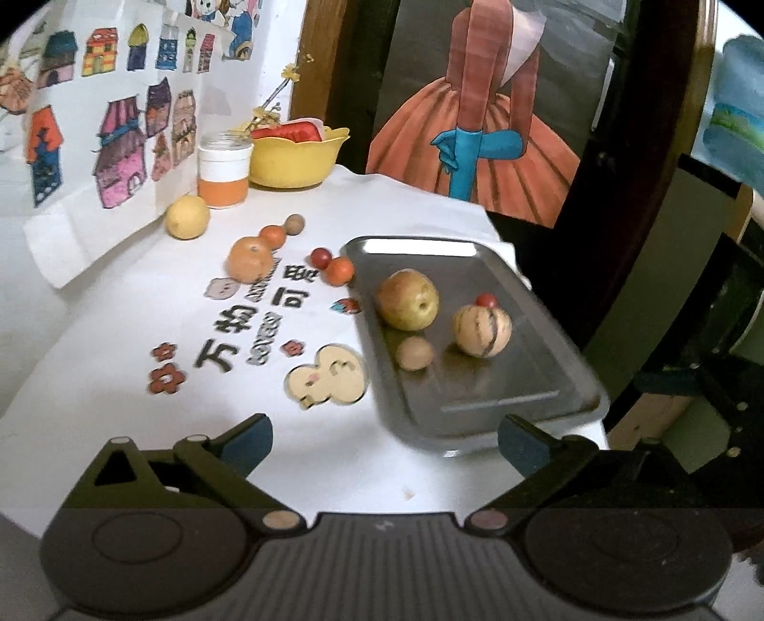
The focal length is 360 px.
* **the striped round fruit seen at x=481, y=330 depth value (mm):** 289
* **the striped round fruit seen at x=481, y=330 span across (mm):** 51
* **the yellow bowl seen at x=280, y=162 distance from viewpoint (mm):** 504
* **spatial distance the yellow bowl seen at x=280, y=162 to the small red fruit seen at x=319, y=257 (mm):** 246
